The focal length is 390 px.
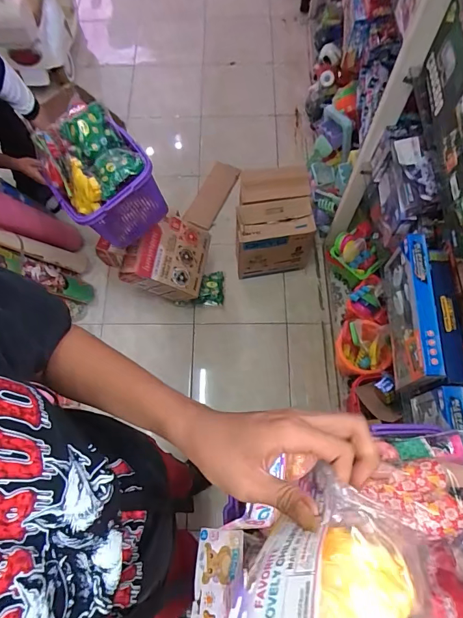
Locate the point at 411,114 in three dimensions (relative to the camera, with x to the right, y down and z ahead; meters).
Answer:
(0.509, -0.548, 1.125)

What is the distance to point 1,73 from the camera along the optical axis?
1.183 metres

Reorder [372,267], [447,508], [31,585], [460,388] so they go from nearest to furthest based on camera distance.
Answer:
1. [31,585]
2. [447,508]
3. [460,388]
4. [372,267]

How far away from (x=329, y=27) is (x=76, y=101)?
117.3 cm

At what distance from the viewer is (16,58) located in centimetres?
194.7

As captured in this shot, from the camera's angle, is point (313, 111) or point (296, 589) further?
point (313, 111)

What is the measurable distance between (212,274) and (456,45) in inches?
42.61

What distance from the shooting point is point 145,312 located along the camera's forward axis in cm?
161.8

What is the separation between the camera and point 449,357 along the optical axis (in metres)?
0.855

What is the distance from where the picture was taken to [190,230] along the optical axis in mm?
1484

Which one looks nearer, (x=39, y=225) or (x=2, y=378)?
(x=2, y=378)

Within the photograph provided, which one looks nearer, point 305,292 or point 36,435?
point 36,435

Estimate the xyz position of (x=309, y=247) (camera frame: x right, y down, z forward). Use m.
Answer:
(0.315, -0.247, 1.584)

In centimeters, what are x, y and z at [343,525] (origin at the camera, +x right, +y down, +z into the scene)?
(7.5, 14.5, 25.3)

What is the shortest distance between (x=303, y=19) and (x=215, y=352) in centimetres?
187.7

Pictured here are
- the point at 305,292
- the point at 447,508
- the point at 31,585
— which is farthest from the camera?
the point at 305,292

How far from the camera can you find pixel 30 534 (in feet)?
0.969

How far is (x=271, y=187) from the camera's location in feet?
5.178

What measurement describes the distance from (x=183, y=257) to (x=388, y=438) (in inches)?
40.96

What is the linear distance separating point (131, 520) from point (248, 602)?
23.3 centimetres

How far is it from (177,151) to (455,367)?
6.701 feet

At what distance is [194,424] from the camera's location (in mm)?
326

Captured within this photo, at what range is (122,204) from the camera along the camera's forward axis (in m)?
1.151
